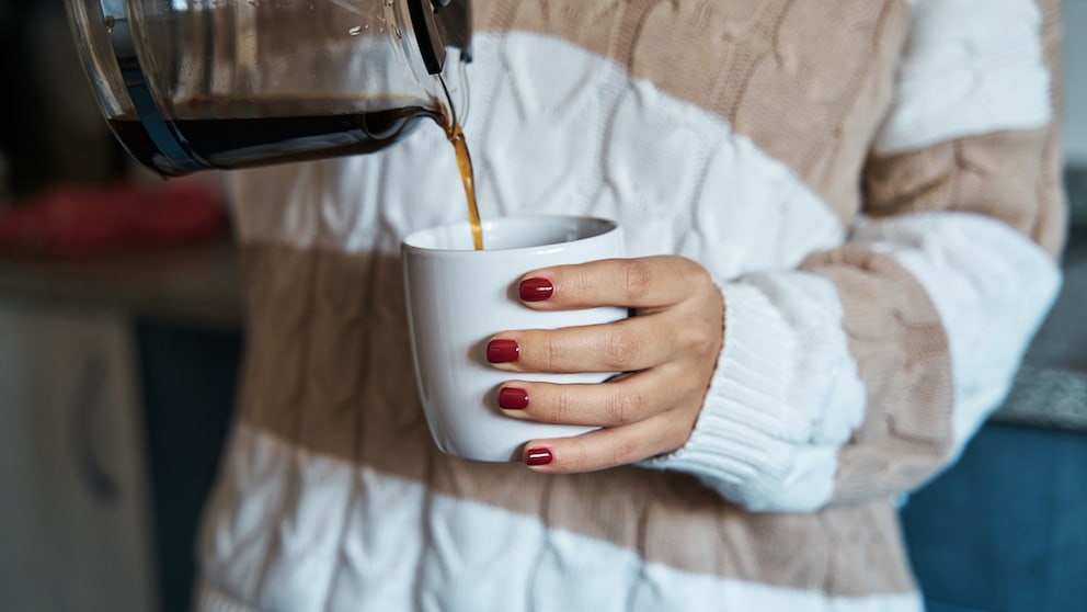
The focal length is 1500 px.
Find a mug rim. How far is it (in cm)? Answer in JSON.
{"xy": [514, 218], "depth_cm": 64.6}
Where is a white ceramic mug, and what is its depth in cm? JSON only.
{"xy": [487, 310], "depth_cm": 57.2}
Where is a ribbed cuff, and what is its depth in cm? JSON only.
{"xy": [746, 408], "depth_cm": 64.0}
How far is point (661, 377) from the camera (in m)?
0.597
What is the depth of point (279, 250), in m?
0.810
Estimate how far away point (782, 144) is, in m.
0.722
